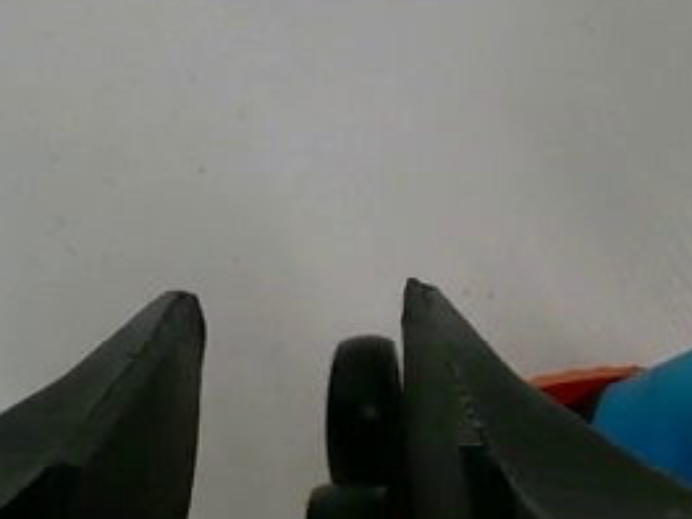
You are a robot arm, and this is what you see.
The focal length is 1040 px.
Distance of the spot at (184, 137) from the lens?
32.6 centimetres, roughly.

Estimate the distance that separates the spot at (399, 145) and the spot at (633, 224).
That's roughly 7.2 centimetres.

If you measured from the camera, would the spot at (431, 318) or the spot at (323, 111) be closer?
That would be the spot at (431, 318).

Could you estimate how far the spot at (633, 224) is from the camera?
Its depth is about 29.3 centimetres.

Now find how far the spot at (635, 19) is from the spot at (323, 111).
Somewhere around 9.8 centimetres.

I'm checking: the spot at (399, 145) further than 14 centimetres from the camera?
Yes.

